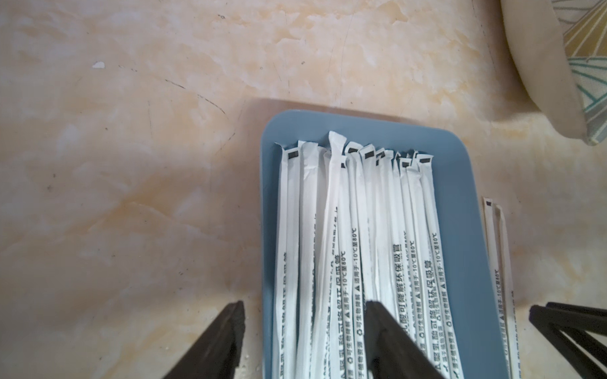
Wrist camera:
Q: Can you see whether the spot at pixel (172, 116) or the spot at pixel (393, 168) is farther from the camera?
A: Out of the spot at pixel (172, 116) and the spot at pixel (393, 168), the one further from the camera is the spot at pixel (393, 168).
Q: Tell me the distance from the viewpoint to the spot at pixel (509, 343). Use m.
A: The z-distance from the camera to the spot at pixel (509, 343) is 0.23 m.
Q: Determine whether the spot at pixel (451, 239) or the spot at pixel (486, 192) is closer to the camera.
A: Of the spot at pixel (451, 239) and the spot at pixel (486, 192), nearest the camera position is the spot at pixel (451, 239).
